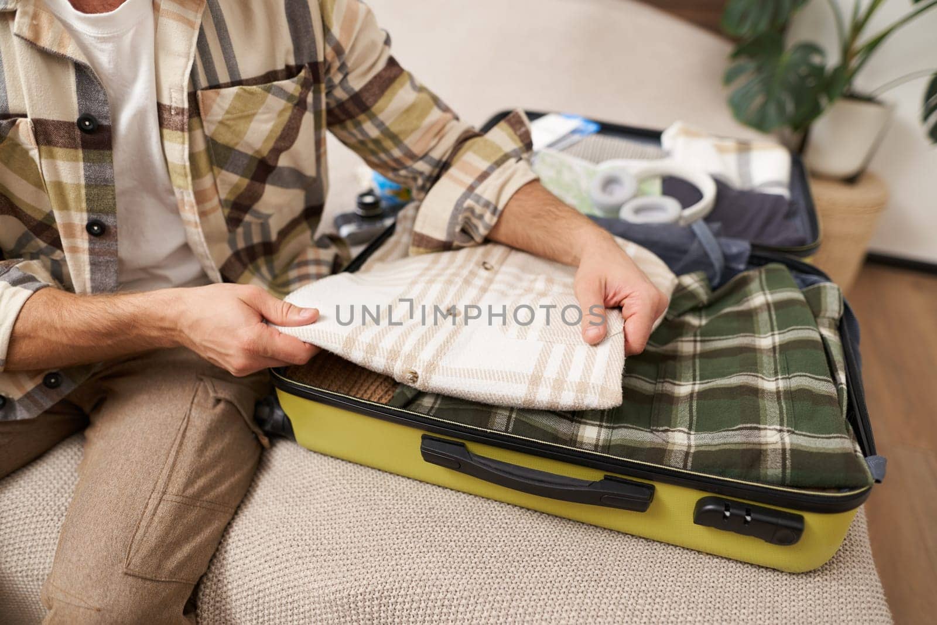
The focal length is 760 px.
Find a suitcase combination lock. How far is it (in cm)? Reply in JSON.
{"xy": [749, 520], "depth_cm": 63.7}
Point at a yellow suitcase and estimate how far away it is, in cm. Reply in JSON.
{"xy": [591, 472], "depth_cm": 67.9}
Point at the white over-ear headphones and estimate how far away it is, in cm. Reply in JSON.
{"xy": [649, 207], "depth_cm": 102.2}
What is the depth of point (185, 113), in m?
0.741
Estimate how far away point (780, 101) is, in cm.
136.4
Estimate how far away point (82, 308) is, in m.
0.725
